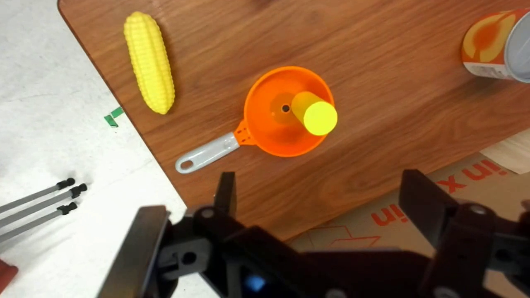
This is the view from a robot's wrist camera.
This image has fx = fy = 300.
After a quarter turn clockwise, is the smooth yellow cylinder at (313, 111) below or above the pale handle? below
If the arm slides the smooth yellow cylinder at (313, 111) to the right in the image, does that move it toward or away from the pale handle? away from
